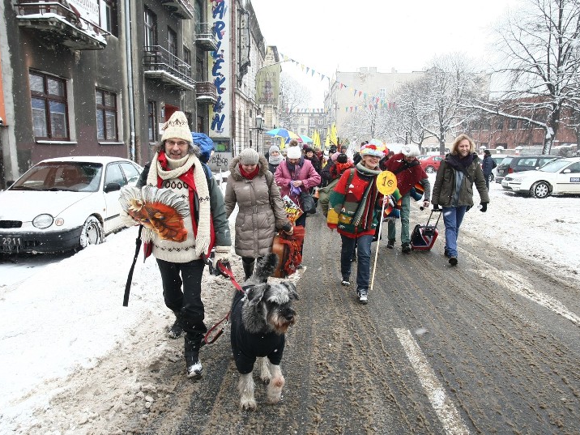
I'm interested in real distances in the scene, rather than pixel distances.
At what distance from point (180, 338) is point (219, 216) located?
144 centimetres

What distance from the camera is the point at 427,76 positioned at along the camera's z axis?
169 feet

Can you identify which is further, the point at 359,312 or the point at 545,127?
the point at 545,127

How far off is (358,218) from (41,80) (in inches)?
478

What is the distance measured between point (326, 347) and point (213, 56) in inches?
1155

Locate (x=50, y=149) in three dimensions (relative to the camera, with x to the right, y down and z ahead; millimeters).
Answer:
(-7670, -2179, 12025)

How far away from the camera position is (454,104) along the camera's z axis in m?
43.4

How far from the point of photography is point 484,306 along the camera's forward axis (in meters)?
4.91

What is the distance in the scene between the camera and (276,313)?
2.57 metres

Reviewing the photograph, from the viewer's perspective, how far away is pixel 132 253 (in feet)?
21.3

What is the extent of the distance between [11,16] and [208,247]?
11.9 metres

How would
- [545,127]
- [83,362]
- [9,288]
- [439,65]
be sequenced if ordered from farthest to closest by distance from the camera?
1. [439,65]
2. [545,127]
3. [9,288]
4. [83,362]

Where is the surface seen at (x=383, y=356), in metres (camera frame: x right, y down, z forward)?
(0.87, 1.30, 3.65)

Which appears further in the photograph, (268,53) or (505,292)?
(268,53)

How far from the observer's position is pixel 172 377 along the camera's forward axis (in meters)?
3.20

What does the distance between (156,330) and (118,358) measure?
1.87 ft

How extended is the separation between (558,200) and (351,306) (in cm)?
1437

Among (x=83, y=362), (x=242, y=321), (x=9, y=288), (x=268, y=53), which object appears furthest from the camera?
(x=268, y=53)

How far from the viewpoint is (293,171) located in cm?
712

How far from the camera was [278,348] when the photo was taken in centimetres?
279

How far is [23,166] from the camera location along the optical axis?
11.0m

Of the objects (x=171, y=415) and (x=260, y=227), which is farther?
(x=260, y=227)

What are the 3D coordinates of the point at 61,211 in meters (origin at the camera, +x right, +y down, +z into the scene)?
(-3.80, -0.09, 6.24)
